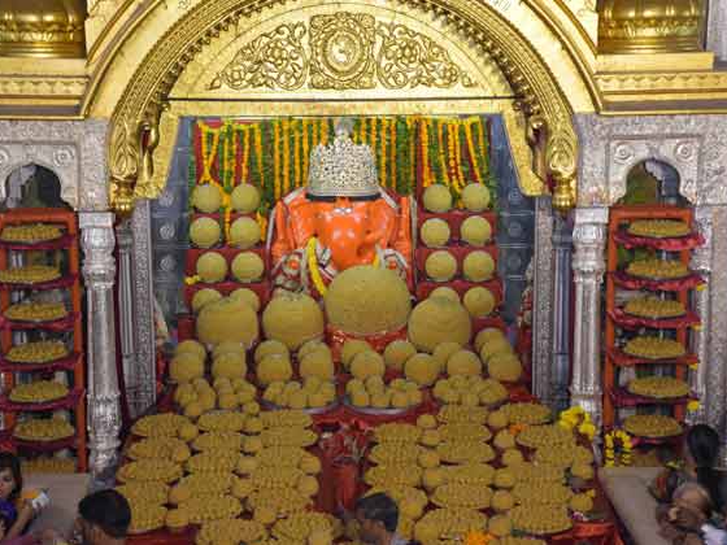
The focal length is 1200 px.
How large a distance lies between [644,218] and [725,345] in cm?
99

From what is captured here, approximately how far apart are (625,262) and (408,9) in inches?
91.2

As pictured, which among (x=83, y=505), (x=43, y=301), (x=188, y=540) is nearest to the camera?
(x=83, y=505)

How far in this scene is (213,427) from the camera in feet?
25.6

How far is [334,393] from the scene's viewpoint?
830cm

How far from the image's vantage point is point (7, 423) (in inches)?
303

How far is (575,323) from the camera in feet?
25.9

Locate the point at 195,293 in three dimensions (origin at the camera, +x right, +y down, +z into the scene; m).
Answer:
(-1.26, 0.16, 8.99)

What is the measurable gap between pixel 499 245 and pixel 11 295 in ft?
11.8

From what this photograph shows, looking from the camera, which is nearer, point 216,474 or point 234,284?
point 216,474

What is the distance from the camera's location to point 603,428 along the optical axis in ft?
26.1

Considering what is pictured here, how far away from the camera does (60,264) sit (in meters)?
8.30

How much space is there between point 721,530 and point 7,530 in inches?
145

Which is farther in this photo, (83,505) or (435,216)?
(435,216)

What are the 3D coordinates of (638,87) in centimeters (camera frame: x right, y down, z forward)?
(171, -115, 752)

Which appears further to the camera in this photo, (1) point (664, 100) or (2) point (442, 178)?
(2) point (442, 178)

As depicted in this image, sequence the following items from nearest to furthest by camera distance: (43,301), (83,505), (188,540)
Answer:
(83,505)
(188,540)
(43,301)

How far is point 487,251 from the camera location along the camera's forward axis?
9.04 meters

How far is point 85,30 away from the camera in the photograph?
7403 millimetres

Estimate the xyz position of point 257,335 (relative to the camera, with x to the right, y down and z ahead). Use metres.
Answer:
(-0.79, 0.47, 8.94)

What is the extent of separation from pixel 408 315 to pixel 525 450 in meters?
1.72

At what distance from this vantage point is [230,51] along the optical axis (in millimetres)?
8363

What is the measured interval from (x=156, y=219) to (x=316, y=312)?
4.55 ft
